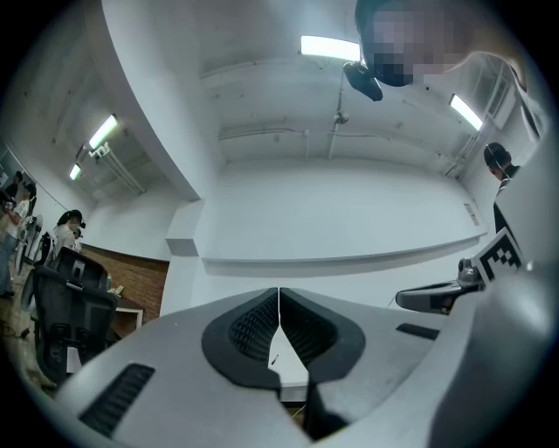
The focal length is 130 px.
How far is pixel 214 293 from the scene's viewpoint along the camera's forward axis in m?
1.217

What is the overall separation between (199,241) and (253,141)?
5.411ft

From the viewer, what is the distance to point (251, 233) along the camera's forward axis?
4.536 feet

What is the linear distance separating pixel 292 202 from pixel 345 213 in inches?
25.22

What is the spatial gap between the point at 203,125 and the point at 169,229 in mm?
1401

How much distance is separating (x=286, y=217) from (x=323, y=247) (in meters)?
0.513

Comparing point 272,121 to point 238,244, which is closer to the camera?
point 238,244

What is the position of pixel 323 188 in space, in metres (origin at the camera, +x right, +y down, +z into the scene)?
(0.590, -0.460, 1.654)

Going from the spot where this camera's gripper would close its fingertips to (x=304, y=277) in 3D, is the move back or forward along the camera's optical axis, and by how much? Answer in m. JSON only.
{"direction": "forward", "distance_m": 1.151}

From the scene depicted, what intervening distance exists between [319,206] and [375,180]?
3.678ft

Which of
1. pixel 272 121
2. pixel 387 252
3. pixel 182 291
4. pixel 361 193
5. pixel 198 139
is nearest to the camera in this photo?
pixel 182 291

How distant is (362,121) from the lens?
1.567 meters

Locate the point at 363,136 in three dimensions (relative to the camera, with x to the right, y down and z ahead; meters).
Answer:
(1.347, -1.387, 1.649)

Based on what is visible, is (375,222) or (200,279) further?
(375,222)

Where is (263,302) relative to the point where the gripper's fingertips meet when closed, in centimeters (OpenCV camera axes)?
(-1.9, 0.2, -2.6)

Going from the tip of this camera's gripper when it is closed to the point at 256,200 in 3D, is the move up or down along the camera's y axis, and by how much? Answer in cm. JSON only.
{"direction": "up", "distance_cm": 33.6}

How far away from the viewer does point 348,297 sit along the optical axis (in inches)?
44.07

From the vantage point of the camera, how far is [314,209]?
148.6cm

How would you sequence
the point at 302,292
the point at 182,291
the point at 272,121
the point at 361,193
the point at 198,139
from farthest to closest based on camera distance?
the point at 272,121 > the point at 361,193 > the point at 198,139 > the point at 182,291 > the point at 302,292

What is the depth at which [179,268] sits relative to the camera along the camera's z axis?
1.188 m

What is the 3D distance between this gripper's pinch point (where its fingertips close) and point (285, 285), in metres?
1.260

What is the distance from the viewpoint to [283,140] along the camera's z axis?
1835 millimetres

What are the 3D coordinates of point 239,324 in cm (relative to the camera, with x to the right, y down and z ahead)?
(-2.2, 5.7, 6.3)

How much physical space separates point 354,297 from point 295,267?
2.217 feet

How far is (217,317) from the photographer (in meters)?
0.061

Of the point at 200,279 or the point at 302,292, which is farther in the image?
the point at 200,279

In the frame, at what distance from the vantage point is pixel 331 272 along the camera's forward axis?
126.3 cm
